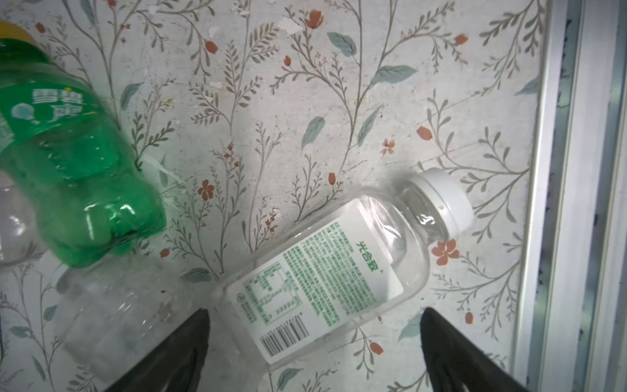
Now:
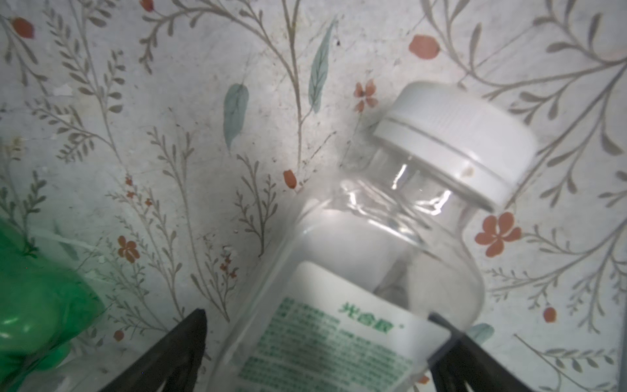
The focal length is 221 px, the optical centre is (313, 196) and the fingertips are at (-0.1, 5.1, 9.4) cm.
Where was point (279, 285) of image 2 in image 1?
[334, 214]
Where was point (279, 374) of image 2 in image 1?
[303, 268]
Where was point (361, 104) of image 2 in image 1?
[384, 150]
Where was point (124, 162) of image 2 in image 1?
[233, 135]
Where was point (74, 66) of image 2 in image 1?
[230, 75]
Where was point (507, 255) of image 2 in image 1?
[449, 267]
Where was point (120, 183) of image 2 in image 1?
[224, 146]
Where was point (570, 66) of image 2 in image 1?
[493, 167]
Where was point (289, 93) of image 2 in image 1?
[347, 131]
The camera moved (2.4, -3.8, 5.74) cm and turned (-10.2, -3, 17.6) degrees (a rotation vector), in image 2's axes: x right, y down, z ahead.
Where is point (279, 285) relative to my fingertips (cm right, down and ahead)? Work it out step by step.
Match in image 1: (334, 214)
Lens distortion: small
Corrected for the turn = (334, 214) rotated by (10.2, 3, -17.6) degrees = (344, 166)
Shift in y = 166 - 285 = -119 px
Pixels from centre = 166 - 196 = -30 px
Depth = (focal length * move down - pixels from centre * move ahead) / shift = (221 * (-3.8) - (-30) * 5.74) / (-119) = (-839.8 - (-172.2)) / (-119) = -667.6 / (-119) = 5.6 cm
Right of the camera ~ -0.9 cm
Down from the camera ~ 2.1 cm
From the fingertips = (right, down, depth) - fingertips = (-0.9, 2.1, 5.6) - (-0.1, 5.1, 9.4) = (-0.8, -3.0, -3.8) cm
Between the fingers? no
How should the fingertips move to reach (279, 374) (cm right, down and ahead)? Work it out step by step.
Match in image 1: (303, 268)
Lens distortion: small
Corrected for the turn = (303, 268) rotated by (10.2, 3, -17.6) degrees = (330, 225)
Shift in y = 225 - 374 = -149 px
Pixels from centre = 225 - 196 = 29 px
Depth = (focal length * move down - pixels from centre * move ahead) / shift = (221 * (-3.8) - 29 * 5.74) / (-149) = (-839.8 - 166.46) / (-149) = -1006.26 / (-149) = 6.8 cm
Right of the camera ~ -1.1 cm
Down from the camera ~ 5.1 cm
From the fingertips = (right, down, depth) - fingertips = (-1.1, 5.1, 6.8) - (-0.1, 5.1, 9.4) = (-1.0, 0.0, -2.6) cm
Between the fingers? maybe
